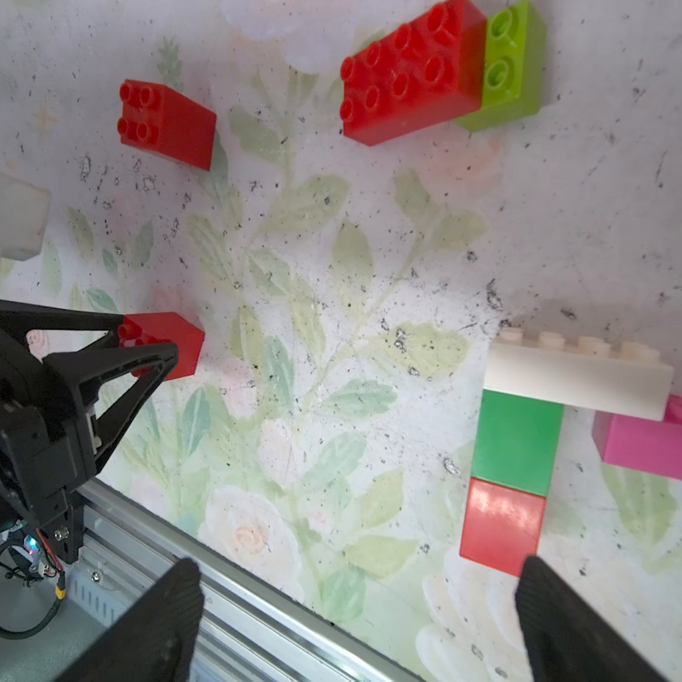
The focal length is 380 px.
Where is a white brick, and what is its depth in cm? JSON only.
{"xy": [578, 378], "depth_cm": 14.7}
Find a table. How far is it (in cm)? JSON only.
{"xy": [354, 283], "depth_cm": 21.5}
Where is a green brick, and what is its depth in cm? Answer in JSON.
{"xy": [516, 442], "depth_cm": 16.1}
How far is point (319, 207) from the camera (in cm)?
21.8
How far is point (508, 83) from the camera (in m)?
0.14
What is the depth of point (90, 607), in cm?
37.4
